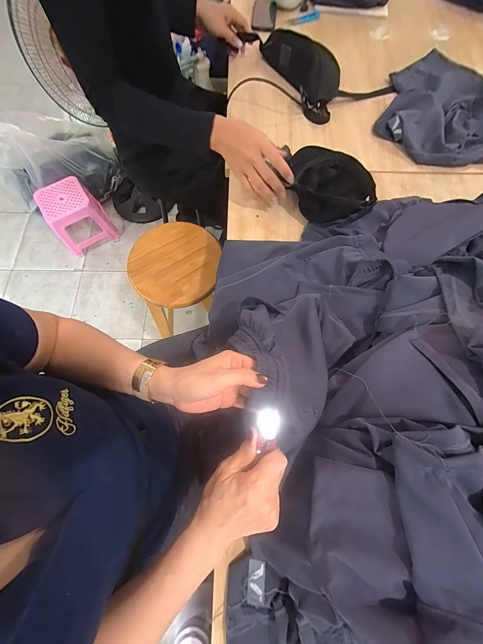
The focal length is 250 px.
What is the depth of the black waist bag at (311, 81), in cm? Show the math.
Edge pixels: (236, 33), (394, 91)
True size ≈ 49.0 cm
Apparent size = √((394 - 236)² + (91 - 33)²) = 168 px
Depth = focal length × true size / apparent size = 250 × 49.0 / 168 = 72.9 cm
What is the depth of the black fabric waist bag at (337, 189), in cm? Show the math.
Edge pixels: (289, 186), (375, 186)
True size ≈ 20.0 cm
Apparent size = 375 - 289 = 86 px
Depth = focal length × true size / apparent size = 250 × 20.0 / 86 = 58.1 cm
